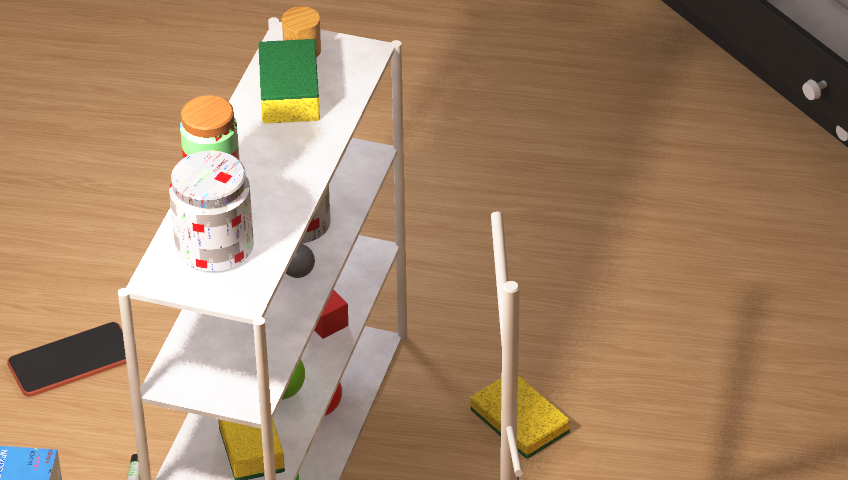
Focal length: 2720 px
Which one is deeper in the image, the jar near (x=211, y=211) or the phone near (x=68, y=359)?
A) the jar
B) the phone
B
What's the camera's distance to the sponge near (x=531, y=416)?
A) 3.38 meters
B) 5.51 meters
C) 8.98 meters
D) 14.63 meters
A
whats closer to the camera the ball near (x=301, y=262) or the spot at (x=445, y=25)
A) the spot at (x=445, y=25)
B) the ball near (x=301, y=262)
B
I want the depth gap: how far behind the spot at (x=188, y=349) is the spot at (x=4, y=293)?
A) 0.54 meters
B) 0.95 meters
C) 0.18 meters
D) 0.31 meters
A
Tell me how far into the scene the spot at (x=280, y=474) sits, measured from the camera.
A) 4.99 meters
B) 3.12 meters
B
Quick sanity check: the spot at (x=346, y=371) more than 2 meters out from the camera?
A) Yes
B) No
A
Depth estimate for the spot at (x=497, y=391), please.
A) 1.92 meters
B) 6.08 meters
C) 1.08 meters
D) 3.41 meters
D
